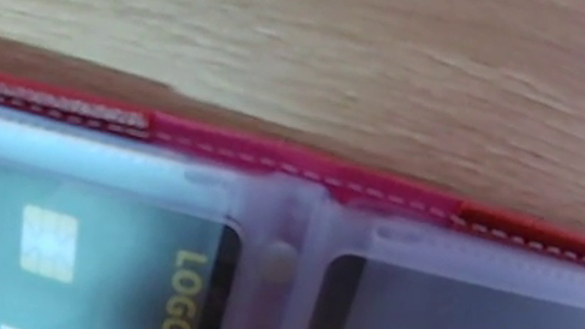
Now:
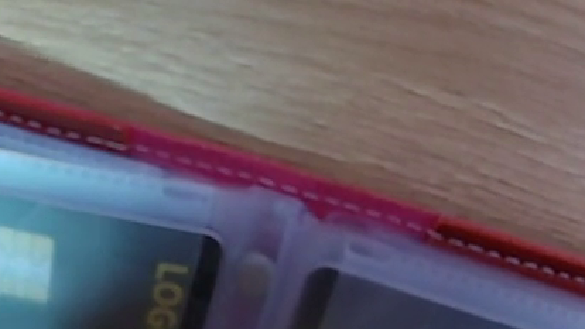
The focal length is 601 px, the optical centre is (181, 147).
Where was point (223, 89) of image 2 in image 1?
[253, 61]
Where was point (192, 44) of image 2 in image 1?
[221, 16]
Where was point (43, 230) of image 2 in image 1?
[68, 210]
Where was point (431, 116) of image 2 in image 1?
[462, 87]
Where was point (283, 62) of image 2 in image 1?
[313, 34]
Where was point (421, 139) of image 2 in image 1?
[452, 110]
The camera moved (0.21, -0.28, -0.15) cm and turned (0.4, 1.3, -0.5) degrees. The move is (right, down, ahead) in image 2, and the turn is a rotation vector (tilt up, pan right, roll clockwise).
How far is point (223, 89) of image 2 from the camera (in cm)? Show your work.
Same point in image 1: (253, 61)
Lens distortion: small
With the camera's turn undone = (253, 61) rotated by (-0.4, -1.3, 0.5) degrees = (240, 66)
Shift in y = 66 - 89 = -23 px
Pixels from centre = 66 - 147 = -81 px
Depth = (focal length * move down - pixels from centre * move ahead) / shift = (601 * (-0.28) - (-81) * (-0.15)) / (-23) = (-168.28 - 12.15) / (-23) = -180.43 / (-23) = 7.8 cm
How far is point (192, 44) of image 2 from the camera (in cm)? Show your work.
Same point in image 1: (221, 16)
Lens distortion: small
With the camera's turn undone = (221, 16) rotated by (-0.4, -1.3, 0.5) degrees = (208, 21)
Shift in y = 21 - 44 = -23 px
Pixels from centre = 21 - 147 = -126 px
Depth = (focal length * move down - pixels from centre * move ahead) / shift = (601 * (-0.28) - (-126) * (-0.15)) / (-23) = (-168.28 - 18.9) / (-23) = -187.18 / (-23) = 8.1 cm
